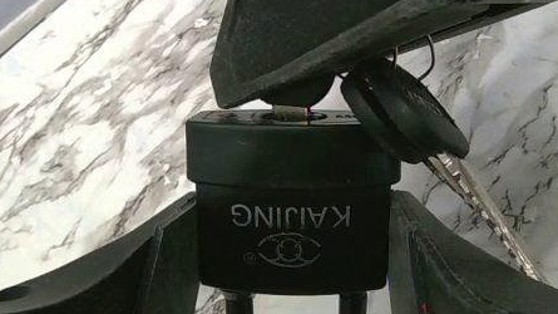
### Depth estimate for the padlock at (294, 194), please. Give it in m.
Estimated at 0.125 m.

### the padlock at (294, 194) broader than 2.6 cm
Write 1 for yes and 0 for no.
1

